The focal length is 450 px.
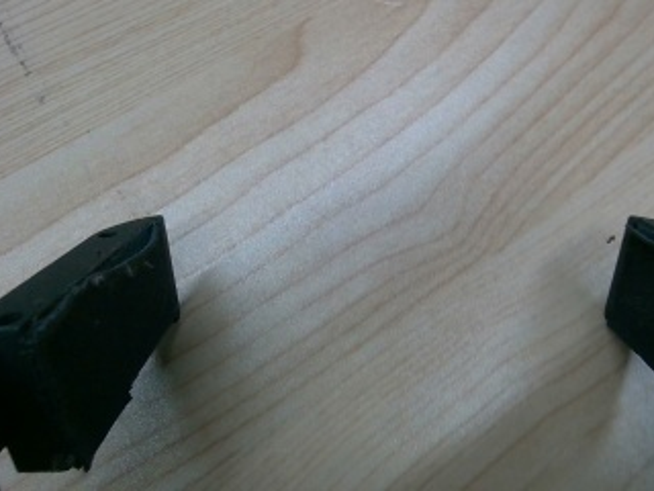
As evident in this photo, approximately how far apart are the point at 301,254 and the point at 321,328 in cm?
1.8

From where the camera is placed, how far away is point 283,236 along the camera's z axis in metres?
0.103

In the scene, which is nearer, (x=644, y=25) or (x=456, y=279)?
(x=456, y=279)

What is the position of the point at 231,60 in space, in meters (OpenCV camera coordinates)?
(-0.026, -0.051, 0.124)

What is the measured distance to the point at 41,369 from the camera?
58 mm

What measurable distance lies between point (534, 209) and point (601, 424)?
48 millimetres

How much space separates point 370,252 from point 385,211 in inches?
0.43

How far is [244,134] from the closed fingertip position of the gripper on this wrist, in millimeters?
50

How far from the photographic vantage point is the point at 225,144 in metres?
0.114

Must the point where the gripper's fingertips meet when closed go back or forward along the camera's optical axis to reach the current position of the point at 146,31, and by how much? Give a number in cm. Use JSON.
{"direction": "forward", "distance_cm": 2.0}

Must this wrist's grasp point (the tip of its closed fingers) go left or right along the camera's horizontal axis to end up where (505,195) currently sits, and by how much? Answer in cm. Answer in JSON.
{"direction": "right", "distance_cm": 2.5}

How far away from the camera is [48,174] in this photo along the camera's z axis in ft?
0.374

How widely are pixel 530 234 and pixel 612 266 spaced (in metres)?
0.019

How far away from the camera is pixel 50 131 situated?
4.67 inches

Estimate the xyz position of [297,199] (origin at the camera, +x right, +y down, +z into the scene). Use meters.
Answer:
(-0.007, -0.011, 0.107)

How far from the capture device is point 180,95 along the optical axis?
0.397 ft

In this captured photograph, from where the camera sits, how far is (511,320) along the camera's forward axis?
92 mm

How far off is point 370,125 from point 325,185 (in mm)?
21

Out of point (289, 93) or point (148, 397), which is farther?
point (289, 93)

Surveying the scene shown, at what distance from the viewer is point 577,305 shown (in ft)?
0.303

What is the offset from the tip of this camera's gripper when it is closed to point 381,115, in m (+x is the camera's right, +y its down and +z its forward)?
(-0.004, -0.036, 0.004)

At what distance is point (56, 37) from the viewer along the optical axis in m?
0.132

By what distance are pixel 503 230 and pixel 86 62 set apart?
0.120 metres

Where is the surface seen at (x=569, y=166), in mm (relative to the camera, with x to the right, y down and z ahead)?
(60, -20, 105)

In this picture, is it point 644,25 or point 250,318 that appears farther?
point 644,25
